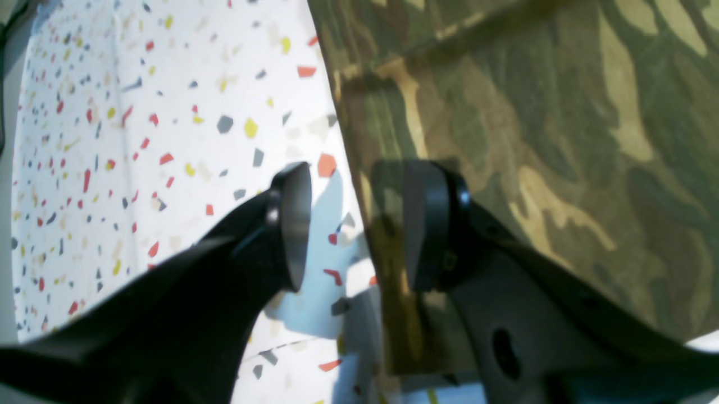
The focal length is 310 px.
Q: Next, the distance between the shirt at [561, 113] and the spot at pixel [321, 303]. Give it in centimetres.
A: 13.5
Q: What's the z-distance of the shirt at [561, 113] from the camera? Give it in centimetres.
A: 11.5
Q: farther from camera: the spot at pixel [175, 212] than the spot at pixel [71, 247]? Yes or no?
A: no
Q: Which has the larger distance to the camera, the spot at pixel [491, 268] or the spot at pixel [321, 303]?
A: spot at pixel [321, 303]
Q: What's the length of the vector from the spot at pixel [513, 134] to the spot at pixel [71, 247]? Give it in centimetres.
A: 34.7
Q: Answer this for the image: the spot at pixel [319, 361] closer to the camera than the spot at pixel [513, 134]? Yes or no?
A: no
